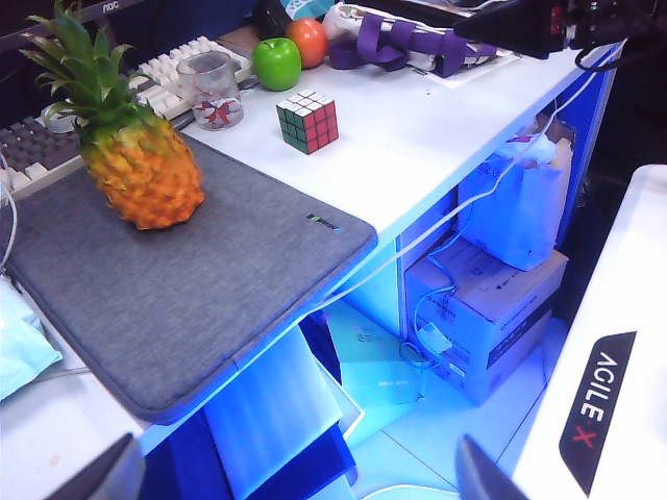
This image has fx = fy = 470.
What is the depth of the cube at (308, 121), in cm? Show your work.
Actual span ≈ 8.7 cm
Opposite edges: (302, 90), (315, 150)
Apparent span = sqrt((315 - 302)^2 + (150 - 90)^2) = 61 px
Depth = focal length * actual span / apparent span = 470 * 8.7 / 61 = 67.0 cm
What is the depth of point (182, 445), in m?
0.765
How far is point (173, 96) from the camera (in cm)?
73.8
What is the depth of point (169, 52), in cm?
85.9
